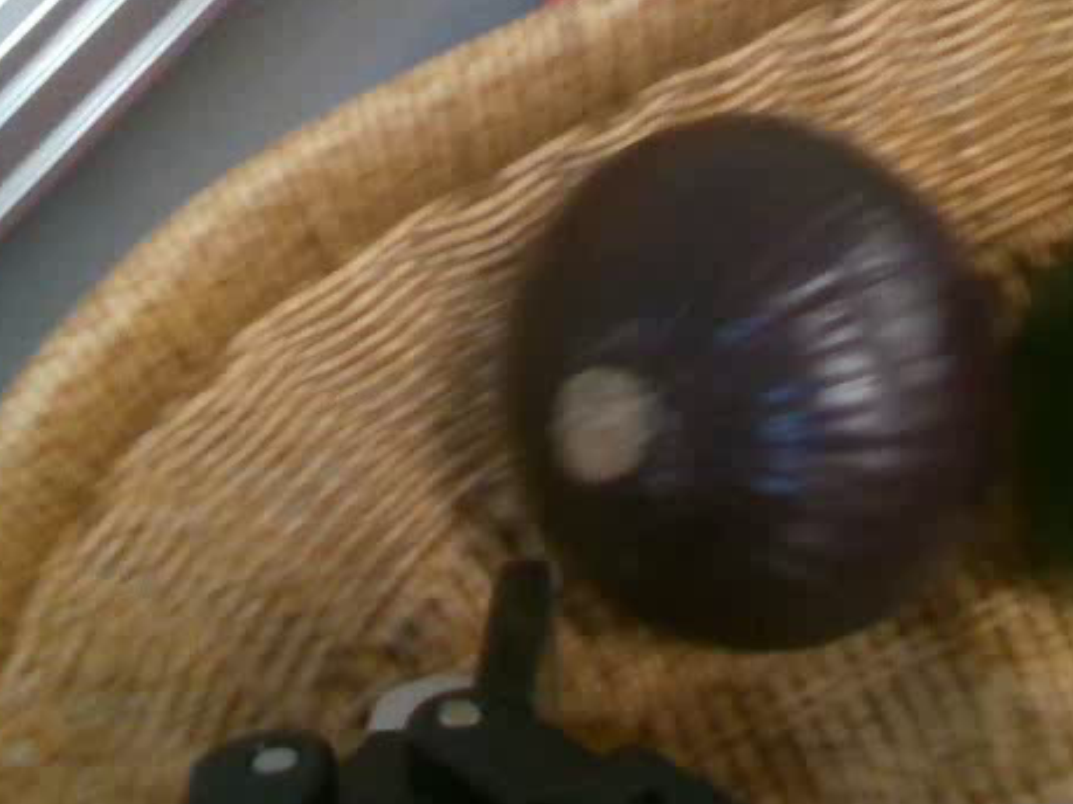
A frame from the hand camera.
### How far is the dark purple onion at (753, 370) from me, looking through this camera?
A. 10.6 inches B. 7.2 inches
B. 7.2 inches

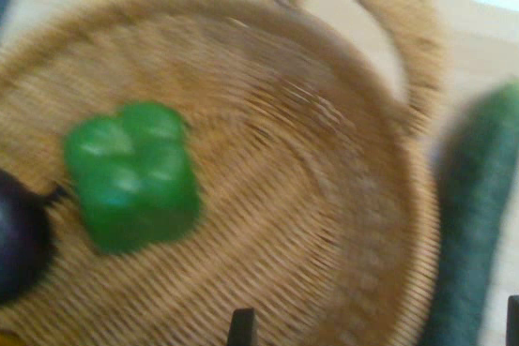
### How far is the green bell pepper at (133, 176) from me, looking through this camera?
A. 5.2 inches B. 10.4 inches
B. 10.4 inches

